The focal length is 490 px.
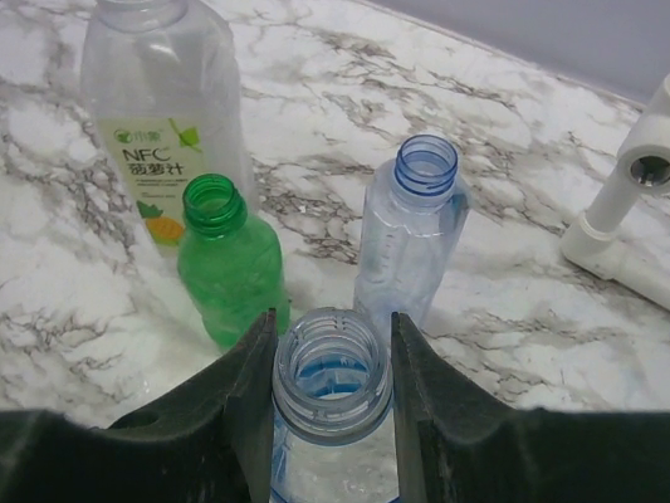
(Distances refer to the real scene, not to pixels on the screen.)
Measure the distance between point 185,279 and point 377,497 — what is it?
0.538 ft

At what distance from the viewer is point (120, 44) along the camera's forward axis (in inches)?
9.63

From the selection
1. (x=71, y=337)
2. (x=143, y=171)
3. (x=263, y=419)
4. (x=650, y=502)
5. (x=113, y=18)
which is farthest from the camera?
(x=71, y=337)

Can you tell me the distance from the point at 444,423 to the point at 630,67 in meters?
0.586

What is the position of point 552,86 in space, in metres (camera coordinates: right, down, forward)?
(0.242, -0.184, 0.536)

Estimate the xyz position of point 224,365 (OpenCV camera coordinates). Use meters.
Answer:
(-0.023, 0.024, 0.105)

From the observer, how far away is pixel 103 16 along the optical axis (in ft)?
0.791

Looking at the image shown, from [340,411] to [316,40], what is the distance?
1.677 feet

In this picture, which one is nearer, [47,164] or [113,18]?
[113,18]

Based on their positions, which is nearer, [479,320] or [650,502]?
[650,502]

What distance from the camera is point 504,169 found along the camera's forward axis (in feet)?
1.536

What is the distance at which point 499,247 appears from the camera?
0.420 m

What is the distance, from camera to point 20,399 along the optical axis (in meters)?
0.347

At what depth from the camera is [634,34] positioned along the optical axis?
0.492 metres

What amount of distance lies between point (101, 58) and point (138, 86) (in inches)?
0.85

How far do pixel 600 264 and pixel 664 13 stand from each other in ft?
0.912

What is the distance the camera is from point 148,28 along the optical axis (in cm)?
24.2

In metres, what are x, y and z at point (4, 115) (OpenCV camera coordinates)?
(-0.321, -0.132, 0.494)

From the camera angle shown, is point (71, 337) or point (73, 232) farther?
point (73, 232)

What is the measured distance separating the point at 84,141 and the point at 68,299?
0.558 feet

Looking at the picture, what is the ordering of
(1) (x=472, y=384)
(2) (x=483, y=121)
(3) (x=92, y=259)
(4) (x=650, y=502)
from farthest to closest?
(2) (x=483, y=121), (3) (x=92, y=259), (1) (x=472, y=384), (4) (x=650, y=502)

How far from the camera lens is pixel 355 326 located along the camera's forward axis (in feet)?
0.529

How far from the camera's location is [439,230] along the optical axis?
24.6 cm
